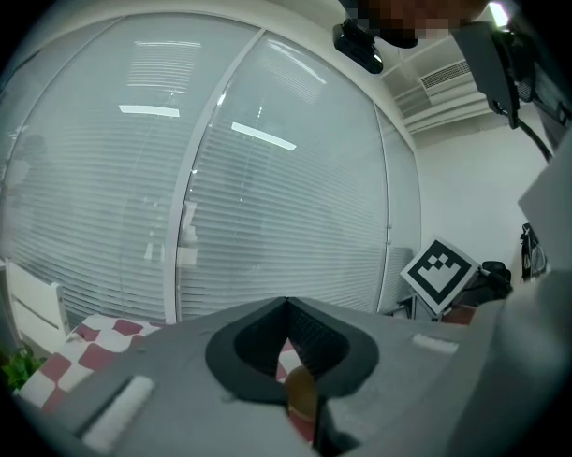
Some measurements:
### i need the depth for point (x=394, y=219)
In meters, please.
Maybe 0.875 m.

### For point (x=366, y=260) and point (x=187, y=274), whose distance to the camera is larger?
The farther one is point (x=366, y=260).

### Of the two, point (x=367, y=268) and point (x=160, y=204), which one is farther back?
Point (x=367, y=268).

